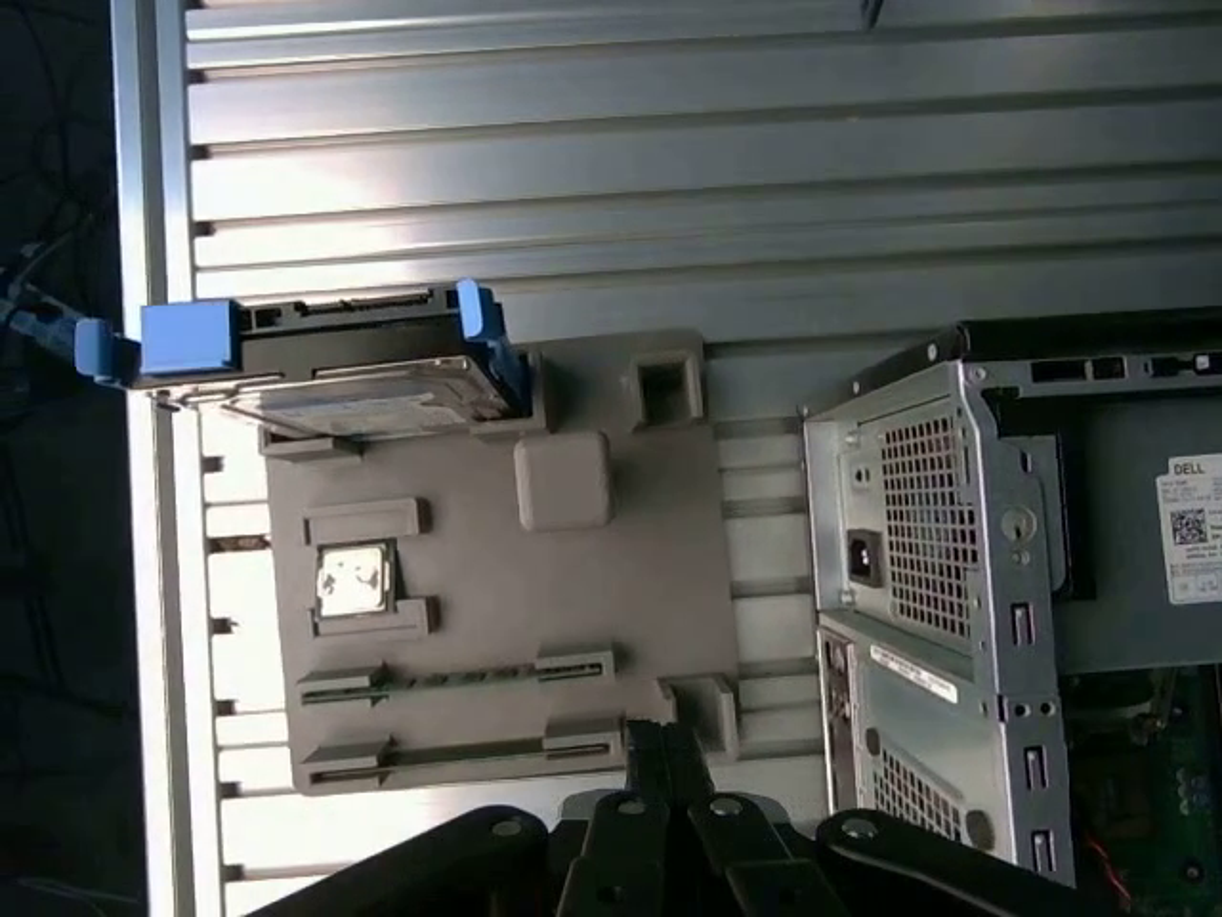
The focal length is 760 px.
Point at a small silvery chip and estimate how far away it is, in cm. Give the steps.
Location: (354, 574)
Endpoints: (317, 580), (386, 580)
Size in the image = 386 - 317 = 69 px
True size: about 3.2 cm
Distance = focal length * true size / size in the image = 760 * 3.2 / 69 = 35.2 cm
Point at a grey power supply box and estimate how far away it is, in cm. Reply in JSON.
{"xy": [1016, 478], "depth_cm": 20.4}
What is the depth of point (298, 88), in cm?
38.2
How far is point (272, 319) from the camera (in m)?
0.225
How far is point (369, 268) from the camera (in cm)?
37.9
